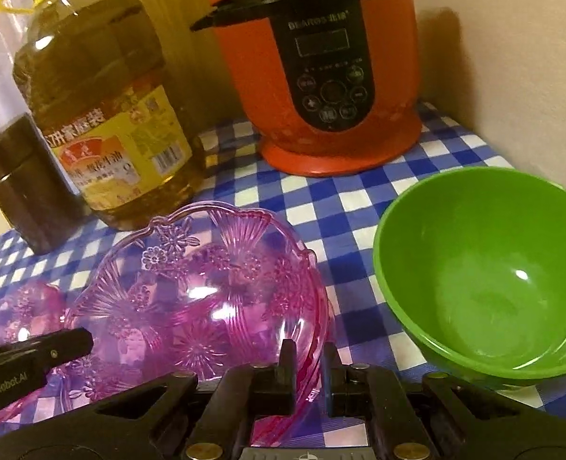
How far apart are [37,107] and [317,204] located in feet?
1.06

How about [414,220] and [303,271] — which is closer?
[303,271]

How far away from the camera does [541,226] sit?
190 mm

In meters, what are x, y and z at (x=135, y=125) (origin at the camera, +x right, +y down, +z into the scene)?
(-0.154, -0.111, 0.337)

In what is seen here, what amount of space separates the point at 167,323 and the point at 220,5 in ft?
0.99

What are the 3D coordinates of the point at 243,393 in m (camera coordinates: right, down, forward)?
(-0.010, 0.039, 0.078)

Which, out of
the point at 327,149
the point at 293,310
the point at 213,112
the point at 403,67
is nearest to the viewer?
the point at 293,310

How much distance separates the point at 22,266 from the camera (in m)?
0.45

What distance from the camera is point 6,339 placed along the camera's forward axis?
1.089 ft

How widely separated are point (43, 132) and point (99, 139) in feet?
0.28

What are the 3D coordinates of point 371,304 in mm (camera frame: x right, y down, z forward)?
(64, 54, 248)

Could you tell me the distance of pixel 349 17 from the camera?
0.25 m

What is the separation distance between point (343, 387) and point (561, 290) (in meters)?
0.19

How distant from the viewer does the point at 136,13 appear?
30.8 centimetres

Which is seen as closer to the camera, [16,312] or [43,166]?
[16,312]

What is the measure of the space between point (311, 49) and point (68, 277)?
0.38 metres

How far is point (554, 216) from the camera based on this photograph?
7.08 inches

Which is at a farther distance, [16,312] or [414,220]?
[16,312]

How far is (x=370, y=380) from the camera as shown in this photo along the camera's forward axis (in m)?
0.08

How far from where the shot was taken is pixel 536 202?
7.48 inches

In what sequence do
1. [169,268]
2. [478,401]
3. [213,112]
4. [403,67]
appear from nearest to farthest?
1. [478,401]
2. [169,268]
3. [403,67]
4. [213,112]

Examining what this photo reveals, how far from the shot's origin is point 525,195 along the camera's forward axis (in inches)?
7.70

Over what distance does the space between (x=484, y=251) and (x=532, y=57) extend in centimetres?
19.8
